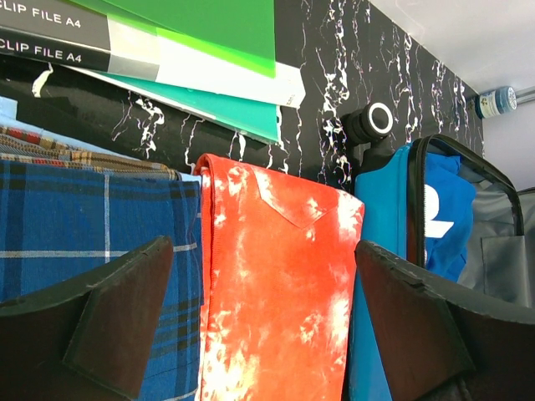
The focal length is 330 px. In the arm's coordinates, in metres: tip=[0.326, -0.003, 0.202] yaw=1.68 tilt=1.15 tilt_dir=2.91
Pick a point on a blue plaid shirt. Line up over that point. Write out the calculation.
Blue plaid shirt: at (69, 220)
Spot straight below the gripper: (179, 249)
Gap right in the image ≈ -0.068 m
Gap up in the image ≈ 0.015 m
Image right, in the arm's axes = (cos(yaw), sin(yaw)) = (cos(1.68), sin(1.68)) = (-0.109, 0.994)
Image up, in the arm's axes = (-sin(yaw), cos(yaw)) = (-0.994, -0.109)
Move = gap right * image right + gap up * image up = -0.068 * (-0.109, 0.994) + 0.015 * (-0.994, -0.109) = (-0.007, -0.069) m
Target = tip + move = (0.326, -0.003) + (-0.007, -0.069) = (0.319, -0.072) m
Length of the move = sqrt((-0.007)^2 + (-0.069)^2) = 0.069 m
Lined up before moving (within 0.02 m)? 0.069 >= 0.02, so no
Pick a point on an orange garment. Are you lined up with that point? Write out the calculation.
Orange garment: at (281, 233)
Spot straight below the gripper: (179, 249)
Gap right in the image ≈ 0.142 m
Gap up in the image ≈ 0.023 m
Image right, in the arm's axes = (cos(yaw), sin(yaw)) = (cos(1.68), sin(1.68)) = (-0.109, 0.994)
Image up, in the arm's axes = (-sin(yaw), cos(yaw)) = (-0.994, -0.109)
Move = gap right * image right + gap up * image up = 0.142 * (-0.109, 0.994) + 0.023 * (-0.994, -0.109) = (-0.038, 0.139) m
Target = tip + move = (0.326, -0.003) + (-0.038, 0.139) = (0.288, 0.136) m
Length of the move = sqrt((-0.038)^2 + 0.139^2) = 0.144 m
Lined up (within 0.02 m)? 0.144 >= 0.02, so no
